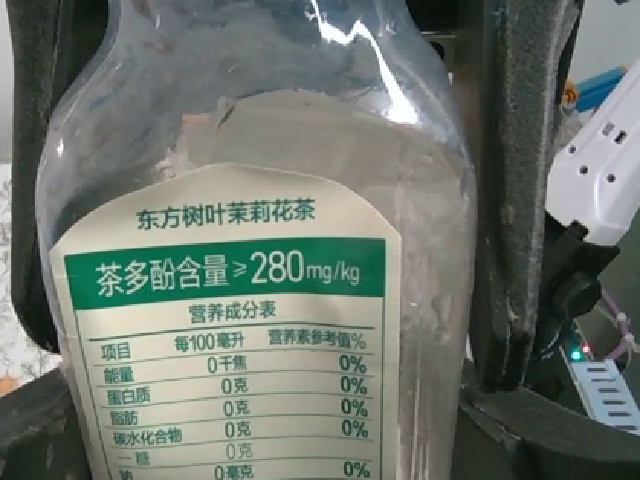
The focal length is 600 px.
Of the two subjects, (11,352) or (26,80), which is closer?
(26,80)

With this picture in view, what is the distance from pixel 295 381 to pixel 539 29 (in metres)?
0.054

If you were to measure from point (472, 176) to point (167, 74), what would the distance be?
40 millimetres

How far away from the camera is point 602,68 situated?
2.400 feet

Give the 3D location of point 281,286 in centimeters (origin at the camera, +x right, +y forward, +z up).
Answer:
(-0.5, 7.3, -0.6)

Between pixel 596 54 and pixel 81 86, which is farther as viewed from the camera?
pixel 596 54

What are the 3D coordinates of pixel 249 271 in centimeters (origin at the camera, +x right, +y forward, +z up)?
(-0.9, 7.2, -0.4)

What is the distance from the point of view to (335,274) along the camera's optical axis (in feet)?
0.242

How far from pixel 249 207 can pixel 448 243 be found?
0.025 metres

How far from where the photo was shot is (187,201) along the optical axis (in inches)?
2.74

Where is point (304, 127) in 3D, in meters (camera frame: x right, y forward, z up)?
(-0.002, 0.068, 0.013)

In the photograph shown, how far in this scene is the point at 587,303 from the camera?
0.454 meters

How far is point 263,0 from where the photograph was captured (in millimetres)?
70

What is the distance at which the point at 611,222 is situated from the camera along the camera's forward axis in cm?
41.9

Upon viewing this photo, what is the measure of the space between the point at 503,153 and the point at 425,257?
16 millimetres

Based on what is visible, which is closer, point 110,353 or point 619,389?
point 110,353

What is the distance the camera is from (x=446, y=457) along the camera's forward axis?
0.086 meters

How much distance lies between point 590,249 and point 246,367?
0.402 meters

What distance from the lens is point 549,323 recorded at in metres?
0.463

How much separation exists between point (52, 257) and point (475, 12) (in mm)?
64

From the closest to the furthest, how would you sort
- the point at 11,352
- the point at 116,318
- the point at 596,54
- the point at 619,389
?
the point at 116,318, the point at 11,352, the point at 619,389, the point at 596,54

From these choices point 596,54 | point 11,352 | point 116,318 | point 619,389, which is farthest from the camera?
point 596,54

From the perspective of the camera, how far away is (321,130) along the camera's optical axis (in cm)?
6.9
